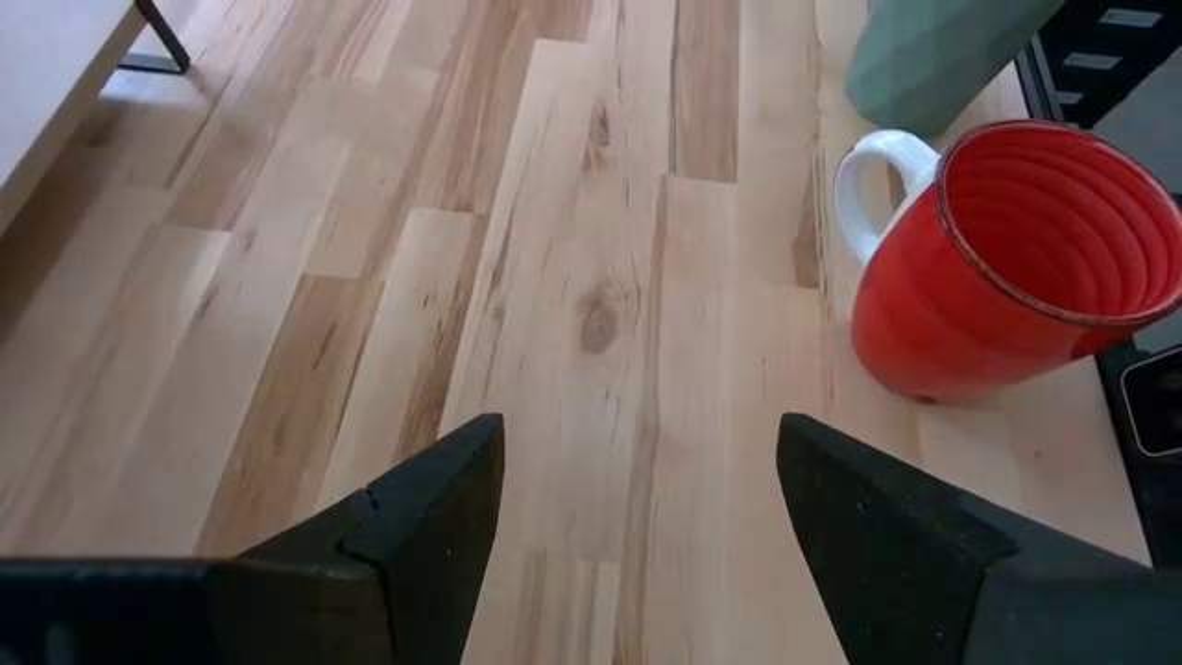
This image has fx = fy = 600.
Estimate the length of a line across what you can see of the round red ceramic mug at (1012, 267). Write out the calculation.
Physical size ≈ 9.7 cm
Edges: (1001, 122), (1022, 380)
Size in the image = √((1022 − 1001)² + (380 − 122)²) = 259 px
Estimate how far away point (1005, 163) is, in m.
0.23
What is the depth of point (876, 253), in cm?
25.3
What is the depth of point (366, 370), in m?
0.28
